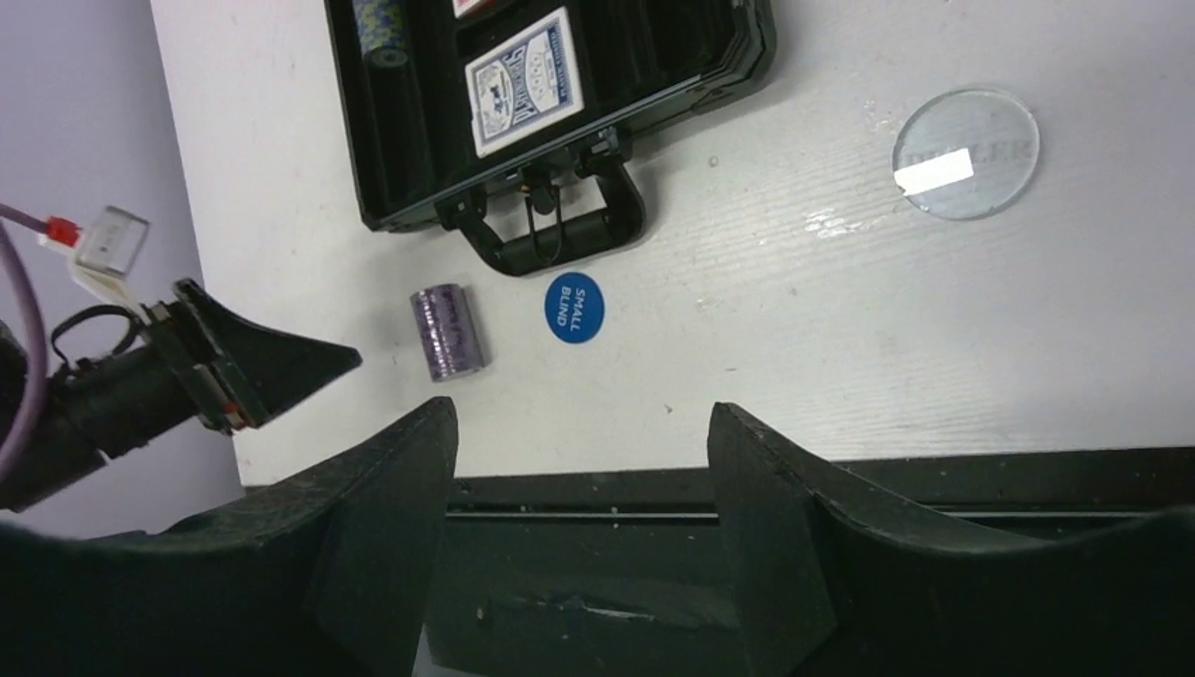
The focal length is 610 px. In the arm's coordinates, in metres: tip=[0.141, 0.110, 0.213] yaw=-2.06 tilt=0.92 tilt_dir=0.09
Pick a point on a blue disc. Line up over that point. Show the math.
Blue disc: pixel (574, 306)
Where the gripper would land: (825, 325)
Offset right in the picture: about -0.166 m
Offset up in the picture: about 0.001 m
Picture right, in the arm's axes = (cos(yaw), sin(yaw)) = (cos(-2.06), sin(-2.06)) = (-0.470, -0.883)
Picture up, in the arm's axes = (-sin(yaw), cos(yaw)) = (0.883, -0.470)
Move = offset right * picture right + offset up * picture up = -0.166 * (-0.470, -0.883) + 0.001 * (0.883, -0.470) = (0.079, 0.146) m
Target = tip + move = (0.141, 0.110) + (0.079, 0.146) = (0.220, 0.256) m
Length of the move = sqrt(0.079^2 + 0.146^2) = 0.166 m
Lined up already (within 0.02 m)? 0.166 >= 0.02, so no
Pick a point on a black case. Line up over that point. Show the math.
Black case: pixel (674, 55)
Where the gripper would land: (825, 325)
Offset right in the picture: about -0.084 m
Offset up in the picture: about 0.145 m
Picture right, in the arm's axes = (cos(yaw), sin(yaw)) = (cos(-2.06), sin(-2.06)) = (-0.470, -0.883)
Picture up, in the arm's axes = (-sin(yaw), cos(yaw)) = (0.883, -0.470)
Move = offset right * picture right + offset up * picture up = -0.084 * (-0.470, -0.883) + 0.145 * (0.883, -0.470) = (0.168, 0.006) m
Target = tip + move = (0.141, 0.110) + (0.168, 0.006) = (0.309, 0.116) m
Length of the move = sqrt(0.168^2 + 0.006^2) = 0.168 m
Lined up already (within 0.02 m)? 0.168 >= 0.02, so no
